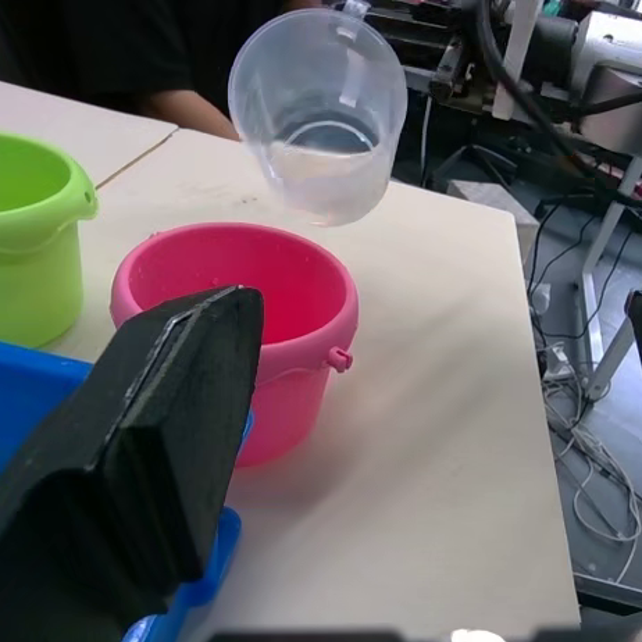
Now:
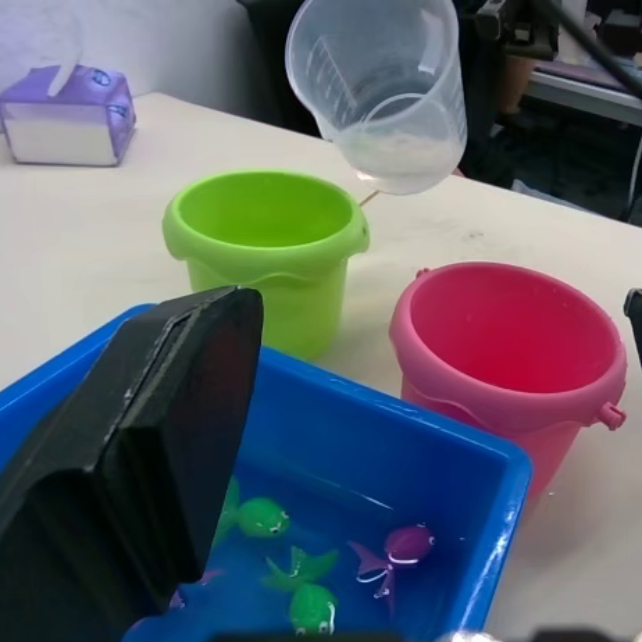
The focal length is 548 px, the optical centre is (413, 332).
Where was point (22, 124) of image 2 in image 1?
out of view
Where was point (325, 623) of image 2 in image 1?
hidden
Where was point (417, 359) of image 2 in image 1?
hidden
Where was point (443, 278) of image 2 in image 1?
[175, 239]
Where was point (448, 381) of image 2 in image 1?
hidden
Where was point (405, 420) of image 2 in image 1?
hidden
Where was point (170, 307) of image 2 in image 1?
on the gripper
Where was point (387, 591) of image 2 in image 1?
hidden
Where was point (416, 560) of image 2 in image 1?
hidden
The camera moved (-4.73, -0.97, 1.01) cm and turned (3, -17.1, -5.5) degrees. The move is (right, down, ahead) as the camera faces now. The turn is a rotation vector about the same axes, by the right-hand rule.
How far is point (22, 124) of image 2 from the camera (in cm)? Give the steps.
In image 1: out of view, so can't triangulate
Depth by eye ~ 56.4 cm
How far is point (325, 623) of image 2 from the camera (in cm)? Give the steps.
In image 1: hidden, so can't triangulate
Depth by eye ~ 20.6 cm
